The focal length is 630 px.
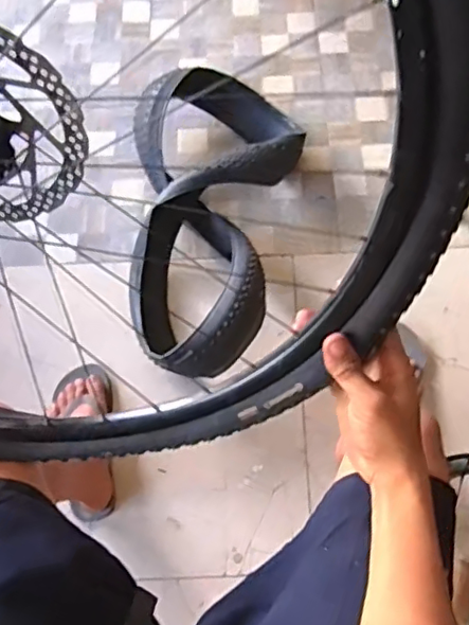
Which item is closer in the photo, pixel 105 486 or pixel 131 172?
pixel 105 486

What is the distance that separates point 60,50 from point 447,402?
1170 millimetres

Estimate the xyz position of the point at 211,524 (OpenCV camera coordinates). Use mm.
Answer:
(-40, 364, 1064)

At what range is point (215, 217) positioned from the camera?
1228 millimetres

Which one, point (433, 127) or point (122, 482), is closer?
point (433, 127)

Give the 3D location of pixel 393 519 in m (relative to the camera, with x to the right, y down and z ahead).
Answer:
(0.121, 0.157, 0.469)

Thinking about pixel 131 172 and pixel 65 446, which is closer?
pixel 65 446

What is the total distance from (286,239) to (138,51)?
633 millimetres

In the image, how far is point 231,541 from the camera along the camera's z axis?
1050 millimetres

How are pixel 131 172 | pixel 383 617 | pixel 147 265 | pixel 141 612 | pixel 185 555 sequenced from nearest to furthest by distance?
1. pixel 383 617
2. pixel 141 612
3. pixel 185 555
4. pixel 147 265
5. pixel 131 172

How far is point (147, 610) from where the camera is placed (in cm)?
60.8

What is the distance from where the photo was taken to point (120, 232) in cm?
128.2

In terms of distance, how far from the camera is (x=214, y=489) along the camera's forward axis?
1092mm

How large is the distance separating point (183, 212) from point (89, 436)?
2.339ft

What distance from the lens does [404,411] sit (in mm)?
491

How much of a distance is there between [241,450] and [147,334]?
273mm

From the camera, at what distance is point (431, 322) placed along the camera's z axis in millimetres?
1198

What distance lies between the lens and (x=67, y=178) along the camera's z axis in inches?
18.45

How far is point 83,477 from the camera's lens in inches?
42.18

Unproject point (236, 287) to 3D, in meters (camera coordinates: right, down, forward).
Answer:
(0.004, -0.043, 1.091)

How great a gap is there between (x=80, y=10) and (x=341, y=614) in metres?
1.504

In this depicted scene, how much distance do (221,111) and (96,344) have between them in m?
0.552

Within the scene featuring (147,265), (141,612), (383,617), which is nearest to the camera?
(383,617)
